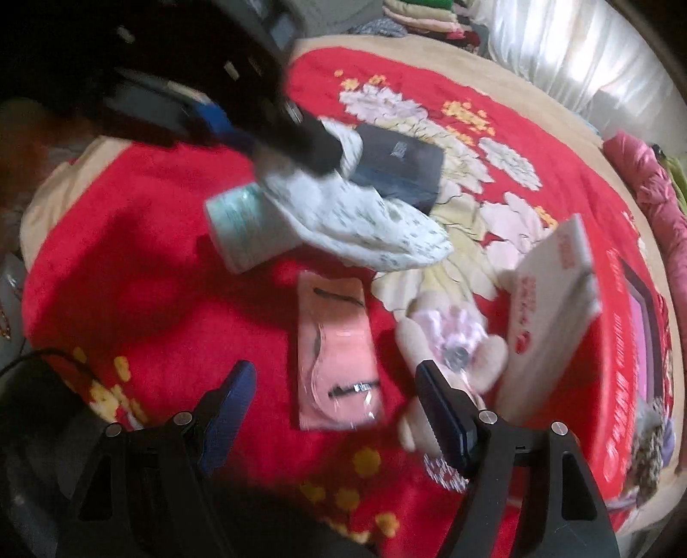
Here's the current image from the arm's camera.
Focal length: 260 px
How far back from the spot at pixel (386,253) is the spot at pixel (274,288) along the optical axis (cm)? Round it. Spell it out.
Eight centimetres

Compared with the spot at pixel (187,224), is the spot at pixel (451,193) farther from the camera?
Yes

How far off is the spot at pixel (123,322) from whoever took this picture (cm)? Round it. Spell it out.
Fifteen centimetres

